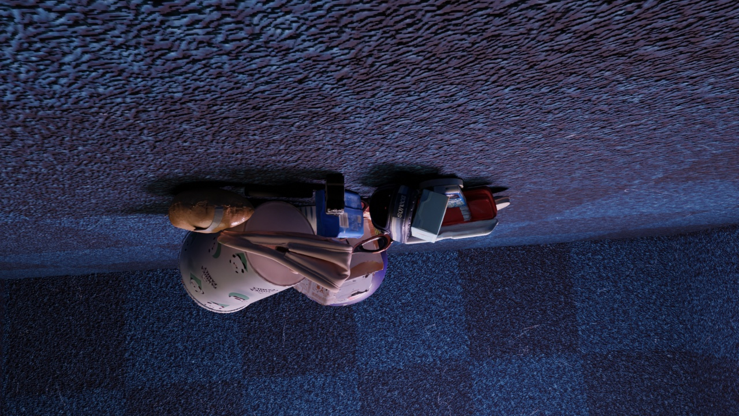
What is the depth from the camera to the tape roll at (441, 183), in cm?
103.0
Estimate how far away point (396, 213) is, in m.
0.97
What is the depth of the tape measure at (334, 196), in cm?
91.9
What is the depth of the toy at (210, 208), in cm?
97.8
